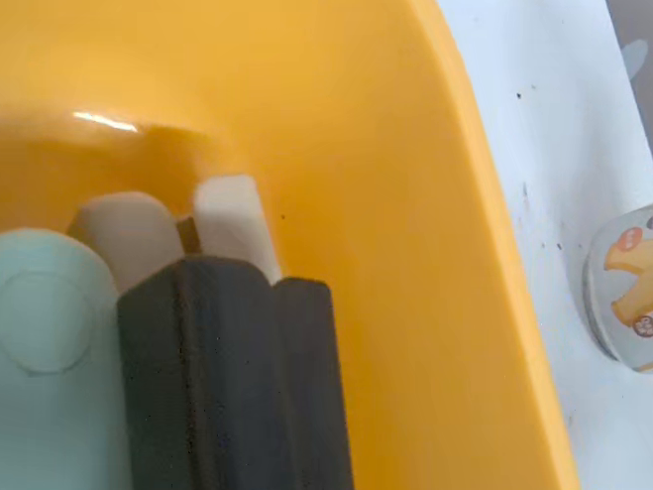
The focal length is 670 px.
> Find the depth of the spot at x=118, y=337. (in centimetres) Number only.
11.4
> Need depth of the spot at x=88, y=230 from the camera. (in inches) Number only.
5.0
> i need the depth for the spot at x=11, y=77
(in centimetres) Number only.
13.7
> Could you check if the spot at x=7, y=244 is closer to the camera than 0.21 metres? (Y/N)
Y.
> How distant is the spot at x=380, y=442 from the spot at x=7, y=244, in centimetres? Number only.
7.9
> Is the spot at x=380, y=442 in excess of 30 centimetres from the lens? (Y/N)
N.
